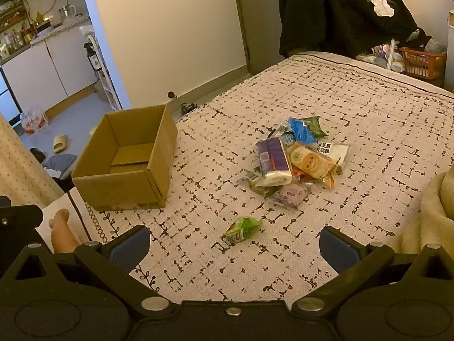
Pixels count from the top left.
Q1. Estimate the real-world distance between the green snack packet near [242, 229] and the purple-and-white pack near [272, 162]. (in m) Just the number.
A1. 0.116

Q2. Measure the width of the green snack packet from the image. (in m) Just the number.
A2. 0.031

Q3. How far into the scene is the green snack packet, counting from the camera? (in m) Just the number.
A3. 0.348

